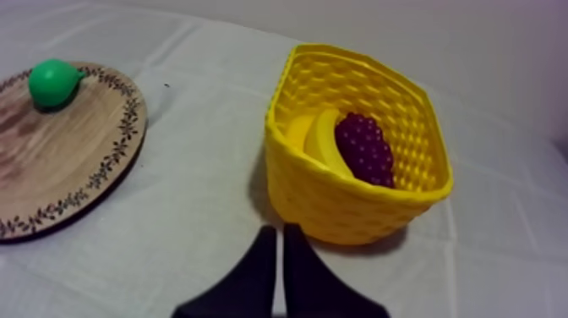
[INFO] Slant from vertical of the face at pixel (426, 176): 11 deg
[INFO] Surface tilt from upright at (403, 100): 11 deg
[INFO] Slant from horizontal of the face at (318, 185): 82 deg
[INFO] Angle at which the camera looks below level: 44 deg
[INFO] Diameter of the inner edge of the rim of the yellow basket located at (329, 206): 218 millimeters
